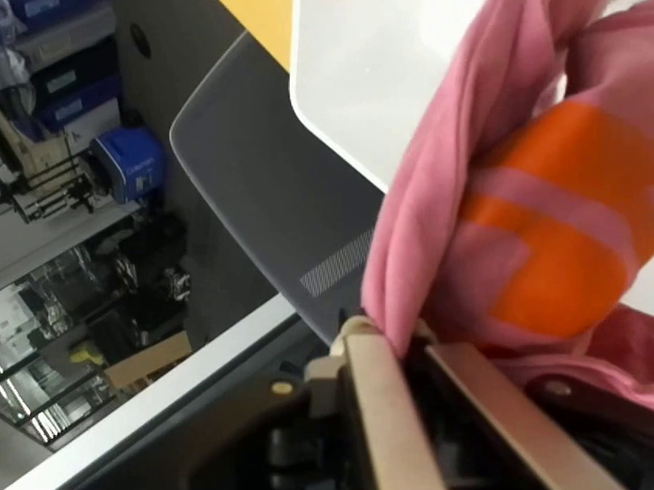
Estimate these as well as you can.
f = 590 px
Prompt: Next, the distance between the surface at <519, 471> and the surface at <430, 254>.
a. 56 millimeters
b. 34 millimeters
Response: a

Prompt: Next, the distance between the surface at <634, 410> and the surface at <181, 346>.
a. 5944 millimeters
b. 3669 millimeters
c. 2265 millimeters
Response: a

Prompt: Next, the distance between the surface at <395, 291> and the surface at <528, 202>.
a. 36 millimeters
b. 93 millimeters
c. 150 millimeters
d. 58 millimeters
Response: a

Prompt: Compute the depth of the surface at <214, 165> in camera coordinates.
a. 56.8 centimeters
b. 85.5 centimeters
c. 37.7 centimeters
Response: b

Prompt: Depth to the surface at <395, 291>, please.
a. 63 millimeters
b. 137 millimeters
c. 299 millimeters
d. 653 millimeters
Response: b

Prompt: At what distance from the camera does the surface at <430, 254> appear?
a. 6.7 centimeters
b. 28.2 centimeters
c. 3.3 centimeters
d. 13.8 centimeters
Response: d

